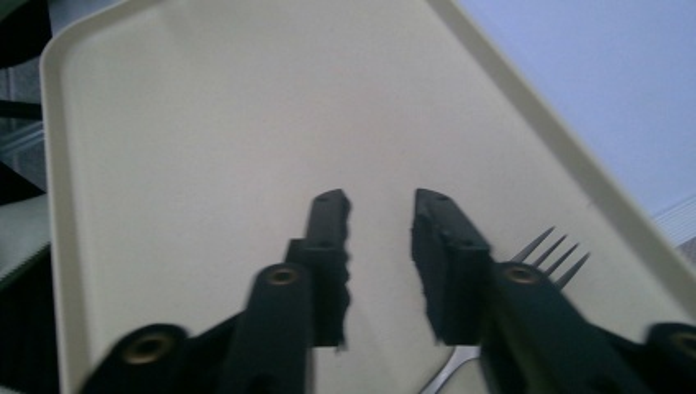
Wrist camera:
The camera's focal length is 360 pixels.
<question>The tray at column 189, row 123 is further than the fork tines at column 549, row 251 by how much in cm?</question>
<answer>6.3 cm.</answer>
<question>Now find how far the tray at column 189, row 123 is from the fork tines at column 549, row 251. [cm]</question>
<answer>21.6 cm.</answer>
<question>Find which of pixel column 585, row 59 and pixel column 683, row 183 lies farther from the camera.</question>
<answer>Pixel column 585, row 59.</answer>
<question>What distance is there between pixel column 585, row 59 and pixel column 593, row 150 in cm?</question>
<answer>5.9 cm.</answer>
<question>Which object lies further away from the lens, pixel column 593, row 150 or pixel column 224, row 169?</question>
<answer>Pixel column 224, row 169.</answer>
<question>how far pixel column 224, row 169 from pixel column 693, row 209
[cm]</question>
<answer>23.7 cm.</answer>
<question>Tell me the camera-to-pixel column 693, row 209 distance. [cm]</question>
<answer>16.2 cm.</answer>
